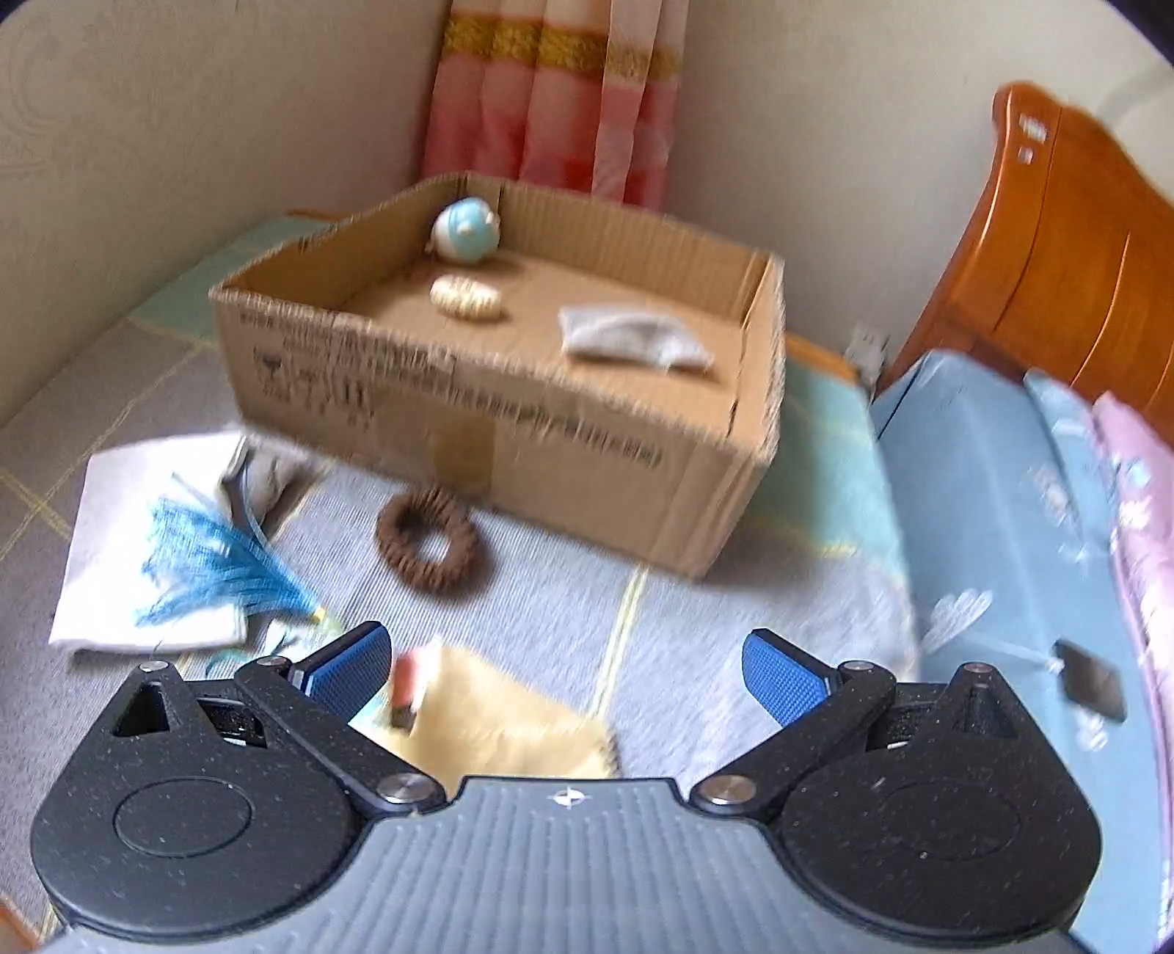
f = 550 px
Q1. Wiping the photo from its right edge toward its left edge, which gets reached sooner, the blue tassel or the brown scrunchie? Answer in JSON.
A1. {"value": "the brown scrunchie"}

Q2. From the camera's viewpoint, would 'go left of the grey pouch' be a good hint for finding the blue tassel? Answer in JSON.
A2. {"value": "yes"}

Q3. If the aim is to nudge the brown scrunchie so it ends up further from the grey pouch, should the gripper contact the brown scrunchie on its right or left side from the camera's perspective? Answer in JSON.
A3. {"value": "right"}

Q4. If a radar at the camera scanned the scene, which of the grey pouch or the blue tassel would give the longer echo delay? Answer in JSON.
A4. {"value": "the grey pouch"}

